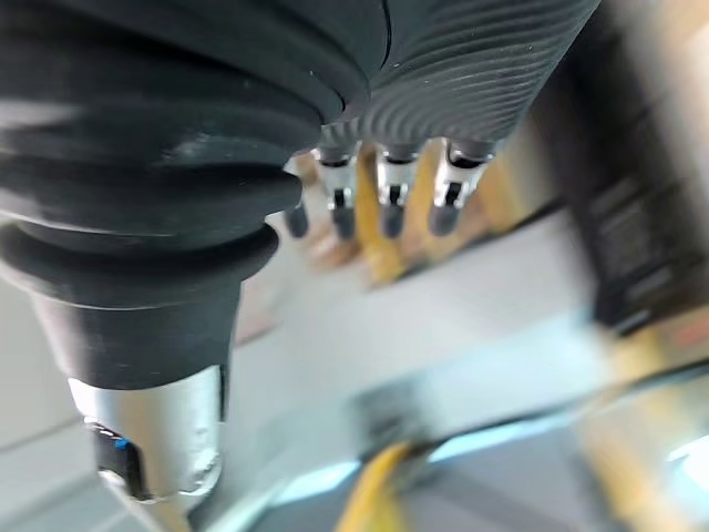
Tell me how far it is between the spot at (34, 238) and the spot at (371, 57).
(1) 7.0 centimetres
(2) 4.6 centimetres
1
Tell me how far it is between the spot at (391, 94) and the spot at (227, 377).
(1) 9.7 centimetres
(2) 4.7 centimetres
1
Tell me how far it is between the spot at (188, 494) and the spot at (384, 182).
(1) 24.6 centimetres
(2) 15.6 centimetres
2
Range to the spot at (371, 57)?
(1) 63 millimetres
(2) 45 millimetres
1
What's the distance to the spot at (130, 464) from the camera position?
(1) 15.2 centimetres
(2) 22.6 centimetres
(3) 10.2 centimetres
3
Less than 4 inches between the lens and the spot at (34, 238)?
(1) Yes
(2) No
1
